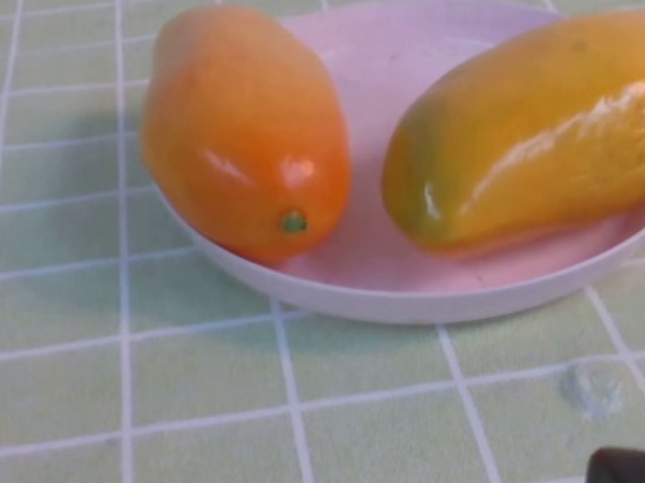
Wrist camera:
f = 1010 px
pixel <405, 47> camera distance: 41.4 cm
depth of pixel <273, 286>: 30.2 cm
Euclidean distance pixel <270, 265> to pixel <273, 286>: 2.2 cm
